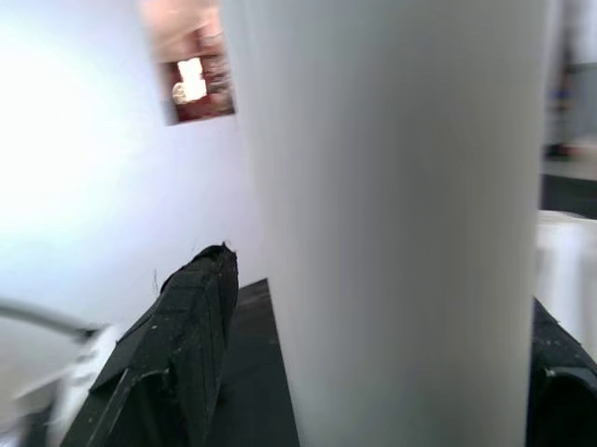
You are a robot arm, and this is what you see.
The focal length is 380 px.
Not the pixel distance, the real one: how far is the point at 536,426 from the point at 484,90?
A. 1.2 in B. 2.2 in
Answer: B. 2.2 in
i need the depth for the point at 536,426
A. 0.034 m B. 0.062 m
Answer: B. 0.062 m
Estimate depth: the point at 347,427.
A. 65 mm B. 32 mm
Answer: A. 65 mm
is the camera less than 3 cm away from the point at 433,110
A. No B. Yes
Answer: A. No
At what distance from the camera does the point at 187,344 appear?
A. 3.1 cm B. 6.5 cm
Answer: B. 6.5 cm
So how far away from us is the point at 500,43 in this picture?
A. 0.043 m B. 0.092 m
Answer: A. 0.043 m
